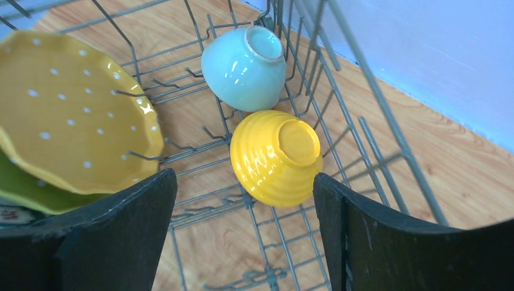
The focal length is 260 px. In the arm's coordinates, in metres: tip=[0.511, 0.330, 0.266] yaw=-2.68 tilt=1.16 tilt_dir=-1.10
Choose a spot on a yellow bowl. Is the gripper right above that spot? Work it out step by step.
Yellow bowl: pixel (275, 151)
Where the gripper would land: (254, 196)
Error right in the image: about 0.024 m
Error up in the image: about 0.046 m
Image right, in the arm's axes = (cos(yaw), sin(yaw)) = (cos(-2.68), sin(-2.68)) = (-0.895, -0.445)
Image up, in the arm's axes = (-sin(yaw), cos(yaw)) = (0.445, -0.895)
Move = error right * image right + error up * image up = 0.024 * (-0.895, -0.445) + 0.046 * (0.445, -0.895) = (-0.001, -0.052) m
New position = tip + move = (0.511, 0.330) + (-0.001, -0.052) = (0.510, 0.278) m
Length of the move = sqrt((-0.001)^2 + (-0.052)^2) = 0.052 m
Lined up (within 0.02 m)? 0.052 >= 0.02, so no
